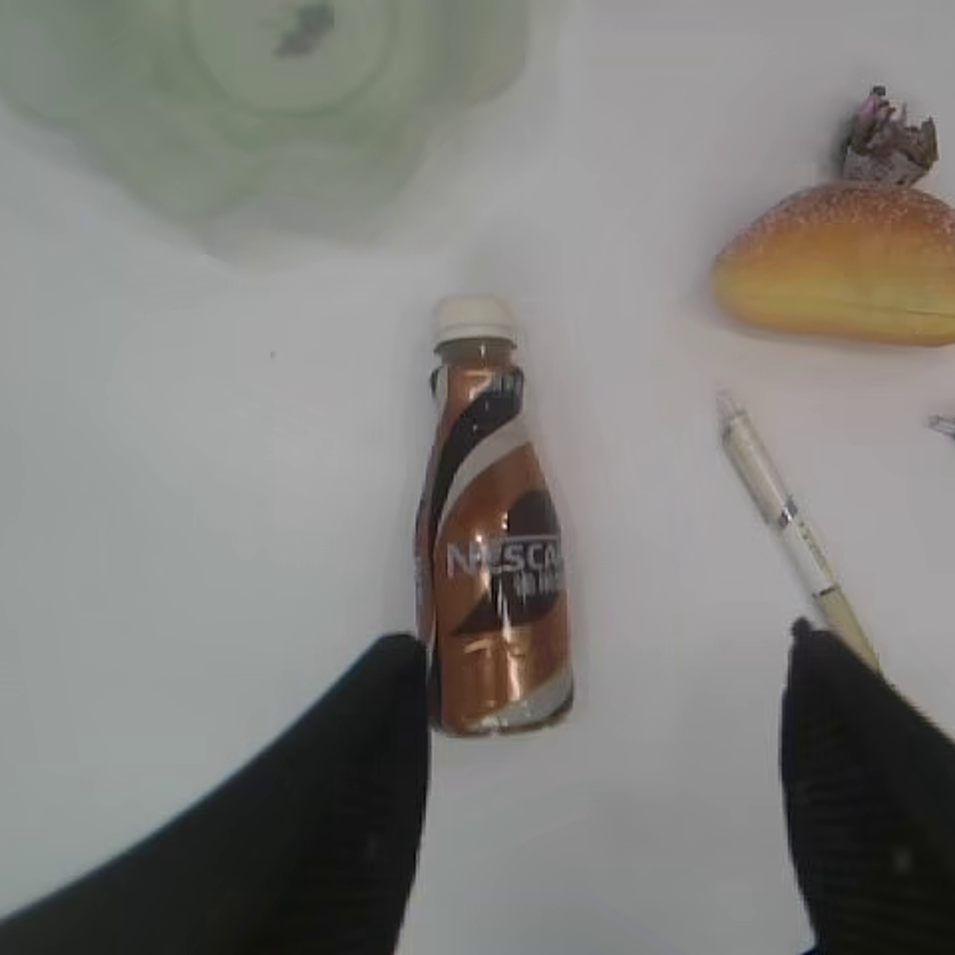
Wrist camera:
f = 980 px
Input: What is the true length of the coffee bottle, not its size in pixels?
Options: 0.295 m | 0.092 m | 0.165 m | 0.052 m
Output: 0.165 m
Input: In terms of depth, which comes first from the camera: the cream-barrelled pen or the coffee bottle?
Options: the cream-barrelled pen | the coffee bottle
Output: the coffee bottle
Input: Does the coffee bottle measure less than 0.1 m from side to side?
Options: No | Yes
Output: Yes
